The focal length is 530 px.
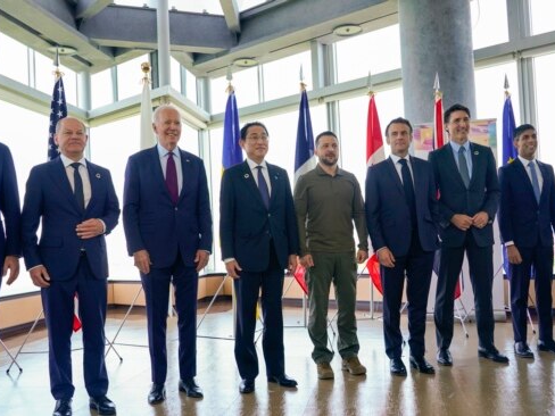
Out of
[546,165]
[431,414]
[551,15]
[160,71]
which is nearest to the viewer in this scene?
[431,414]

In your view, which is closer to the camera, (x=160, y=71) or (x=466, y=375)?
(x=466, y=375)

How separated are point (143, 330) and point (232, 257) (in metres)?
3.13

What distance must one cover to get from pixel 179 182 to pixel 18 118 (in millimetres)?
4640

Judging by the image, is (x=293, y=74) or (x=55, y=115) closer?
(x=55, y=115)

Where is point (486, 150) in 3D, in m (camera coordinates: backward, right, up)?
(-3.63, 1.40, 0.39)

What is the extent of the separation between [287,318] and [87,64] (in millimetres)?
4964

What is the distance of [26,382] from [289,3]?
19.4 ft

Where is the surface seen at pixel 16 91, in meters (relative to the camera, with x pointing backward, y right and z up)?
(-6.37, -3.14, 1.40)

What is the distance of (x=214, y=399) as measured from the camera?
2.94 meters

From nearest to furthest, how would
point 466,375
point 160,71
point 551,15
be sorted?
point 466,375
point 551,15
point 160,71

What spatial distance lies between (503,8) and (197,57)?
4.42 meters

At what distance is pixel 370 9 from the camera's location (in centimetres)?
664

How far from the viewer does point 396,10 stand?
668 centimetres

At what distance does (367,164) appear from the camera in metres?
5.05

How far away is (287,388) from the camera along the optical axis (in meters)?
3.10

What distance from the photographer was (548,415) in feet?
8.20

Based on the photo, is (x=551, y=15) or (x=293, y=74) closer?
(x=551, y=15)

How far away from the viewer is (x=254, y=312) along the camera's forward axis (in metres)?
3.11

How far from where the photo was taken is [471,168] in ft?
11.7

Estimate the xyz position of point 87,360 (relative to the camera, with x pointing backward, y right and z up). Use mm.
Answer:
(-2718, -976, -784)

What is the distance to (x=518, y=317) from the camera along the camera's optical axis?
3.83m

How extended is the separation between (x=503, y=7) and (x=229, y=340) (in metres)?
4.91
